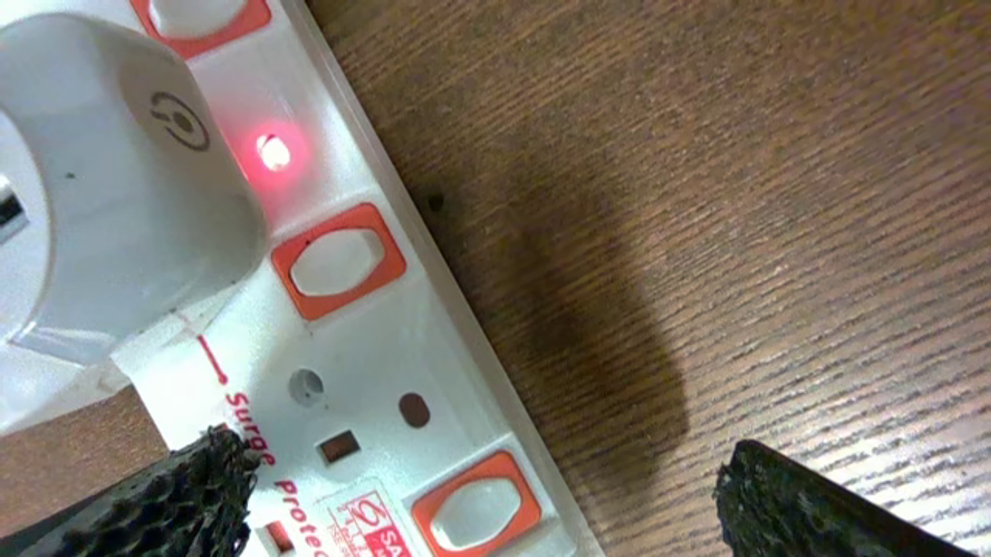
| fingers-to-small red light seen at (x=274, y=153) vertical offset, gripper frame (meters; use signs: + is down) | -0.053 |
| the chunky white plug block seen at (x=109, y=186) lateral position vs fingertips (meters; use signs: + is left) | 0.049 |
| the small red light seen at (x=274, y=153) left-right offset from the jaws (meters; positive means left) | 0.041 |
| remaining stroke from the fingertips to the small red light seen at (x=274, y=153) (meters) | 0.023 |
